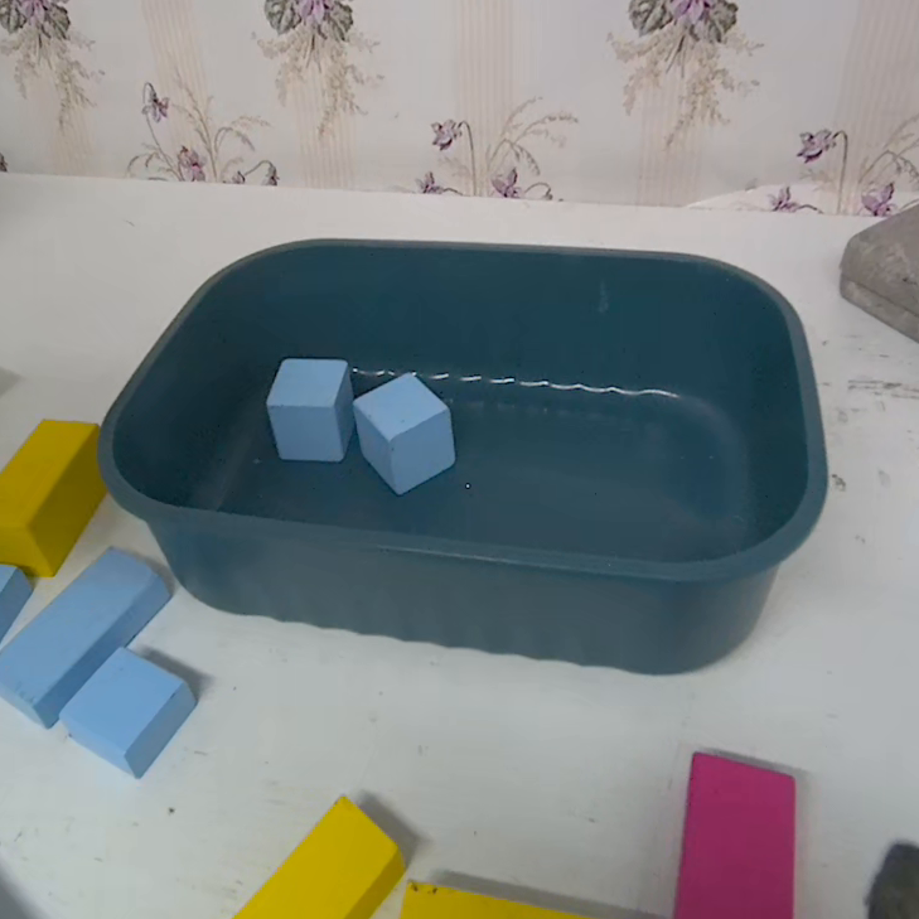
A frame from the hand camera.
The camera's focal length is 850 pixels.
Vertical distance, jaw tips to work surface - 0.155 m.
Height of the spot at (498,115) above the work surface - 0.035 m.
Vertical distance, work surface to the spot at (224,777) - 0.000 m.
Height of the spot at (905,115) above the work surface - 0.038 m.
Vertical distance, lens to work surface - 0.254 m.
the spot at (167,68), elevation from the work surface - 0.064 m.
